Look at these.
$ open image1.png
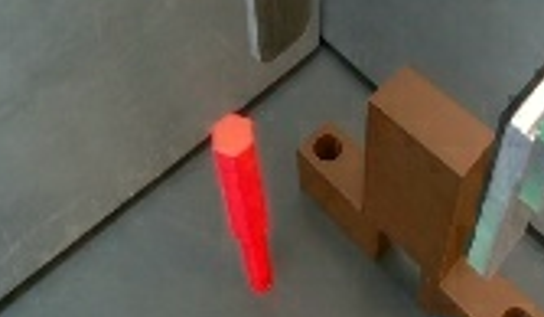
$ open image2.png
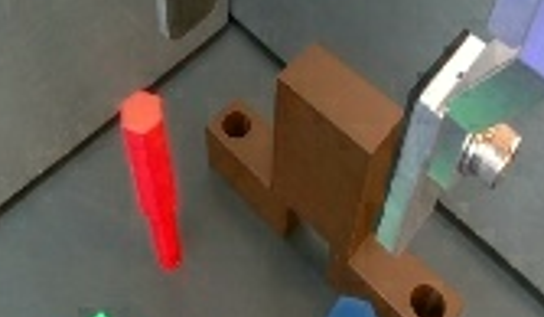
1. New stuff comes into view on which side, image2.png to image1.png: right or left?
Left
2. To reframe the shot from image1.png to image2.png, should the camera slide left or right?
Right
